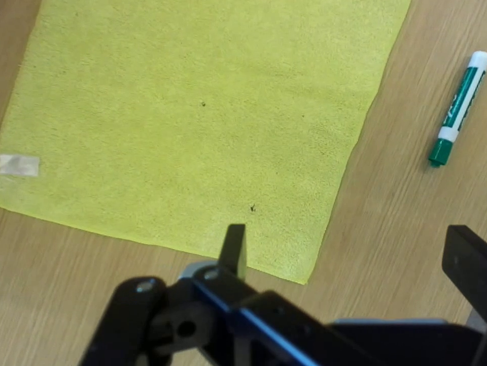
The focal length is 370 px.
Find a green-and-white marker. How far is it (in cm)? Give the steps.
Location: (460, 109)
Edges: (434, 166), (484, 51)
Apparent span = sqrt((484 - 434)^2 + (166 - 51)^2) = 125 px
Real span: about 12.0 cm
Distance from the camera = focal length * real span / apparent span = 370 * 12.0 / 125 = 35.5 cm
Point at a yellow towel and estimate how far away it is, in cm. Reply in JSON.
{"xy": [178, 117], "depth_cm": 35.0}
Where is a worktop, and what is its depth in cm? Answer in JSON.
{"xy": [396, 229], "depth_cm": 38.4}
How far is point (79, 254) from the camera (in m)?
0.354
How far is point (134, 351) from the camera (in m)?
0.084
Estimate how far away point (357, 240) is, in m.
0.381
